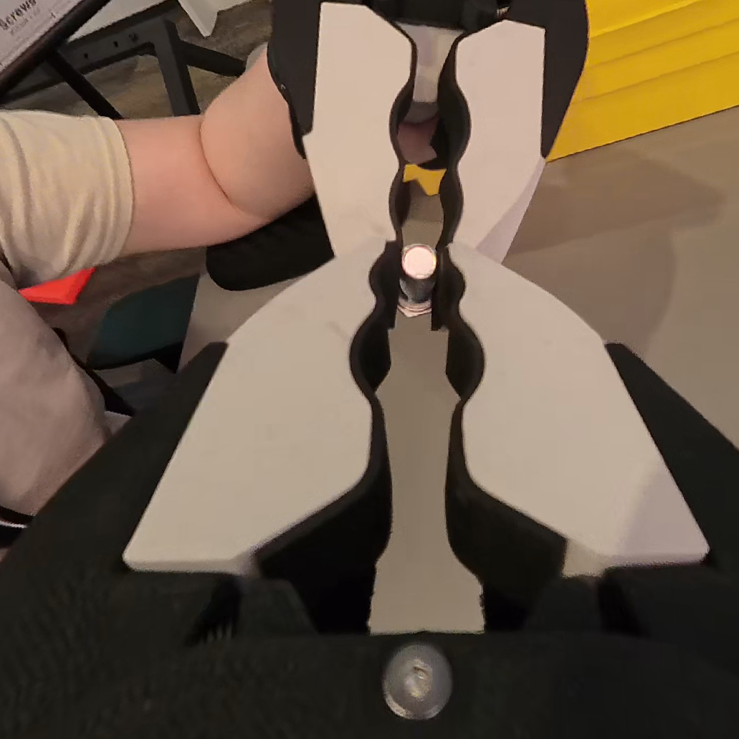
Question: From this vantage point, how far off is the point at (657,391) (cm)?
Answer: Approx. 8.4 centimetres.

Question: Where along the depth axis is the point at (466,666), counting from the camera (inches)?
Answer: Approx. 2.2 inches.

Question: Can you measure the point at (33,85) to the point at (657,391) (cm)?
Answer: Approx. 193.8 centimetres.

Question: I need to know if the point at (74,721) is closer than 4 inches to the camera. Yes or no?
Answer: Yes.

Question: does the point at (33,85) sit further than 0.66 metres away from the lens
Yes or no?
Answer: Yes.

